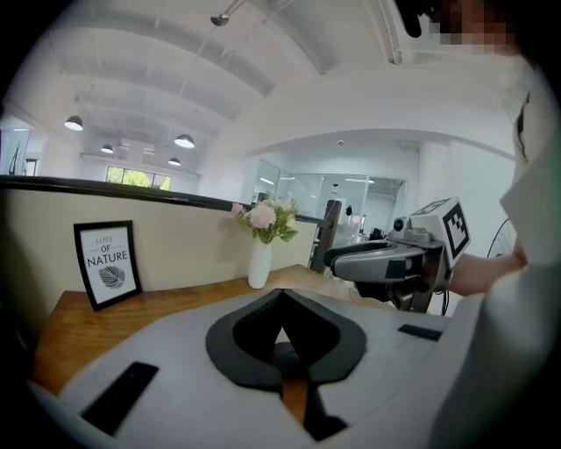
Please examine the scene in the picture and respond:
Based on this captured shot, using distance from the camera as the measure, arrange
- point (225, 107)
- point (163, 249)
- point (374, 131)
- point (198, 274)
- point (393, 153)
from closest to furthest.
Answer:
point (163, 249) < point (198, 274) < point (374, 131) < point (393, 153) < point (225, 107)

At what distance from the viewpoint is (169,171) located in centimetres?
382.4

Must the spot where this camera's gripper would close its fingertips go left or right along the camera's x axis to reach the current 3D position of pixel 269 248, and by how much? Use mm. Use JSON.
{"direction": "left", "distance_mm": 47}

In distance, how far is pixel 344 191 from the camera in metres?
3.14

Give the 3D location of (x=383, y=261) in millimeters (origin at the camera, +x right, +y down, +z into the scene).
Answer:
(83, 31, 89)

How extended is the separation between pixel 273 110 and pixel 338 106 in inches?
57.80

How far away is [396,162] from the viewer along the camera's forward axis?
2.26 metres

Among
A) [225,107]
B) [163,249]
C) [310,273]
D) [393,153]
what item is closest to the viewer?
[163,249]

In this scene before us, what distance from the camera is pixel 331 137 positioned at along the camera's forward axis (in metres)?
1.55

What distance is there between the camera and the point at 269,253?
1.476ft

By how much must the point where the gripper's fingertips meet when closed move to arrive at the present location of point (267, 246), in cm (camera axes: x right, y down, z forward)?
(-5.3, 2.4, 32.9)

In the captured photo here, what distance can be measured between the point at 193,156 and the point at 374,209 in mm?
6367

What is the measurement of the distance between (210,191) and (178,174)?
1.56 m

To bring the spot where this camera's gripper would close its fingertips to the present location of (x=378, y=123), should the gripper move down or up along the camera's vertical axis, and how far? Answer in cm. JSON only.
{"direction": "up", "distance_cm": 117.6}

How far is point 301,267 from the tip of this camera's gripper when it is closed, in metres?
0.65

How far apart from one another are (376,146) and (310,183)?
6.609ft

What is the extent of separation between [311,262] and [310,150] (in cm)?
328.1

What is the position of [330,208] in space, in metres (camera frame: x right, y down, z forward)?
(0.580, -0.183, 1.478)

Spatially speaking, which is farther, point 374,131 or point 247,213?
point 374,131

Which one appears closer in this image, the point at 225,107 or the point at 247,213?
the point at 247,213

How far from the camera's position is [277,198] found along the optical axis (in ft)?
1.35

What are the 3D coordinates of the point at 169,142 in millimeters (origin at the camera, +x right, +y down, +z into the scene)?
(-3937, -2885, 3401)

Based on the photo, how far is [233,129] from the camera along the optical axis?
318.5 cm

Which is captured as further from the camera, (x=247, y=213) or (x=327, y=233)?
(x=327, y=233)

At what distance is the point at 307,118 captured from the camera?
1.68 metres

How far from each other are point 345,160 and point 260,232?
3507 millimetres

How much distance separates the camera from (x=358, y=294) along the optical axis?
1.667 feet
